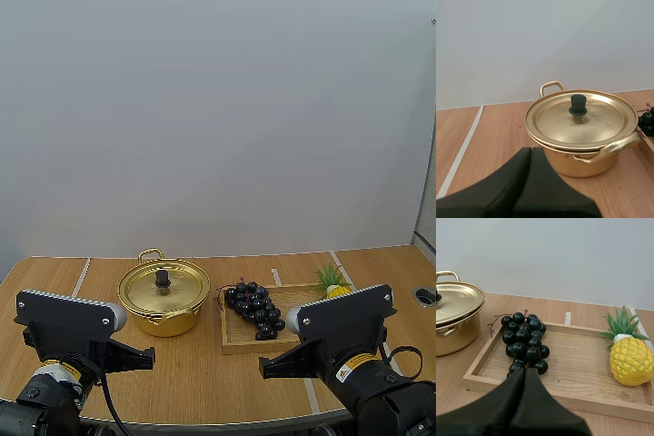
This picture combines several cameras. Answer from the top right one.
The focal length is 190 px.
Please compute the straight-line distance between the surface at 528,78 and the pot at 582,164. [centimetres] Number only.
28.4
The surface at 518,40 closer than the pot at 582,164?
nope
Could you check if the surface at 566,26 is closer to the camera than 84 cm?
yep
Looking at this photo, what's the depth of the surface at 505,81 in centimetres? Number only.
47.0
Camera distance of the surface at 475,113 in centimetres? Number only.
46.4
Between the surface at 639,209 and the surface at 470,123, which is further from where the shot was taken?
surface at 470,123
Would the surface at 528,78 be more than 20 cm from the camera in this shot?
yep
